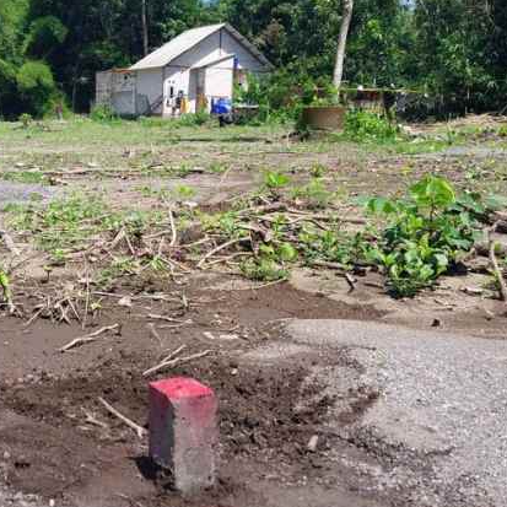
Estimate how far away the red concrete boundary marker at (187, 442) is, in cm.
235.2
